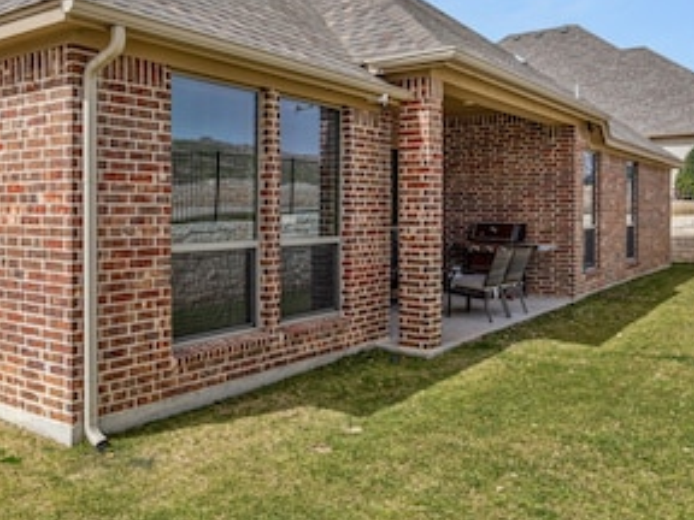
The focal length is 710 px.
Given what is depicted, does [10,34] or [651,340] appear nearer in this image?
[10,34]

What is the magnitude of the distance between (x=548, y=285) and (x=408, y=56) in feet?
20.0

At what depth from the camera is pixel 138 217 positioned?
5.15 meters

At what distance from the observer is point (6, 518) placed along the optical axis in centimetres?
370

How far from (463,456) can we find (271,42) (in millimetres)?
3770

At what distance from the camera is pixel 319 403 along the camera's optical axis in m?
6.17

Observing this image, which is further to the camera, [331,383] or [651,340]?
[651,340]

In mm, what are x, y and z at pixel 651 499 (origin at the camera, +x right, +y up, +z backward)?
(1699, -1384, -4685)

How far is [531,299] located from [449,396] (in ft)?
19.9

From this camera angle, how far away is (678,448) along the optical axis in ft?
18.5

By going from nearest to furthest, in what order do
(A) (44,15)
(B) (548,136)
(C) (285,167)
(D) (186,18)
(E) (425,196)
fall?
(A) (44,15)
(D) (186,18)
(C) (285,167)
(E) (425,196)
(B) (548,136)

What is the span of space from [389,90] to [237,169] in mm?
2174

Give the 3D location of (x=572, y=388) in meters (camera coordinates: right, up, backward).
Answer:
(1.95, -1.16, -7.12)

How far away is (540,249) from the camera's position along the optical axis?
12.1 metres

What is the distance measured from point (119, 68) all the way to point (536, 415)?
14.0ft

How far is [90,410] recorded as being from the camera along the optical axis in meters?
4.79

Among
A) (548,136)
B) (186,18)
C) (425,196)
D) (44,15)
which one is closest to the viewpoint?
(44,15)

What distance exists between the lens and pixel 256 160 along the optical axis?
6.30 meters

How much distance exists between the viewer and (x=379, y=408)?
616 cm

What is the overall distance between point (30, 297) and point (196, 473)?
175cm

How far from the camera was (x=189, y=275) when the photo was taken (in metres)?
5.80

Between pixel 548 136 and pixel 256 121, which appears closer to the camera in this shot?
pixel 256 121

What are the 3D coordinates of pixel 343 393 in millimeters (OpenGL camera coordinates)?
(-76, -1177, -6505)
